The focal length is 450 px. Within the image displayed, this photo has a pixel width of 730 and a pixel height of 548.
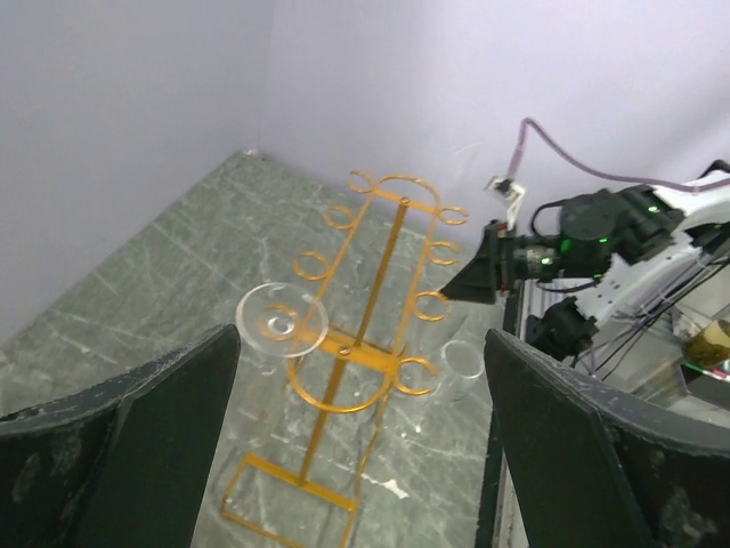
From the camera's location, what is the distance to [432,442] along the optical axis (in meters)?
0.687

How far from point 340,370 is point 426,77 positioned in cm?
71.6

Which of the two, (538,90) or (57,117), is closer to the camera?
(57,117)

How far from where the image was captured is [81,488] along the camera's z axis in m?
0.068

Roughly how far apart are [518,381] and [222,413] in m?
0.087

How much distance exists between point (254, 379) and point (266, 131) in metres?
0.652

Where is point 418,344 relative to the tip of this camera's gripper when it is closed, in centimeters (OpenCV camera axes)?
(9.7, 10.3, 66.0)

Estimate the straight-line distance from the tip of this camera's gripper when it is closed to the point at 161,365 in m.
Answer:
0.066

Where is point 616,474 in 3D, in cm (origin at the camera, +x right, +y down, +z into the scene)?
(4.1, 3.2, 7.1)

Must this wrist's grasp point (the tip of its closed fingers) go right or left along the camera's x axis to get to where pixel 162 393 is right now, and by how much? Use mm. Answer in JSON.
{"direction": "left", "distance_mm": 45}

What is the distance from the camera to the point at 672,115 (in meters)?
0.794

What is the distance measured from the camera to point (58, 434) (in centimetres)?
6.4

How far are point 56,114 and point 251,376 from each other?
42.7cm

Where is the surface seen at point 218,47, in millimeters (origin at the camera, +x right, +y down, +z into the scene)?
(-261, -411, 794)

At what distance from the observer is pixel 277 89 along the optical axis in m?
0.999

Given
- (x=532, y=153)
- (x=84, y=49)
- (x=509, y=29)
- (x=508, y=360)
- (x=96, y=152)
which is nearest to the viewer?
(x=508, y=360)

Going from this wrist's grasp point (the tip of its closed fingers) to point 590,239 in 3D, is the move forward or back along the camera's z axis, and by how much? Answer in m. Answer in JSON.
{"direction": "forward", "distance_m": 0.326}

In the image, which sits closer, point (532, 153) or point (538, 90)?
point (538, 90)

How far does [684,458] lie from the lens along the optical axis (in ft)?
0.186

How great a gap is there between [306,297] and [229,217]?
23.46 inches

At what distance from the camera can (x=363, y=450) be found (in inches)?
25.56

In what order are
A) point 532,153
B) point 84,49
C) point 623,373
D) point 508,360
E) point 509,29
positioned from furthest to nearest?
point 623,373, point 532,153, point 509,29, point 84,49, point 508,360

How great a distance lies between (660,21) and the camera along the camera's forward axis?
72.0 centimetres

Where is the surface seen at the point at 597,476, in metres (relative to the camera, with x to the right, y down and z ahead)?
(0.041, 0.035, 0.077)

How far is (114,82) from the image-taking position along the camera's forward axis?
23.97 inches

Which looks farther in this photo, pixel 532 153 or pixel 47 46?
pixel 532 153

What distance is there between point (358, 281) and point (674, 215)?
0.527 m
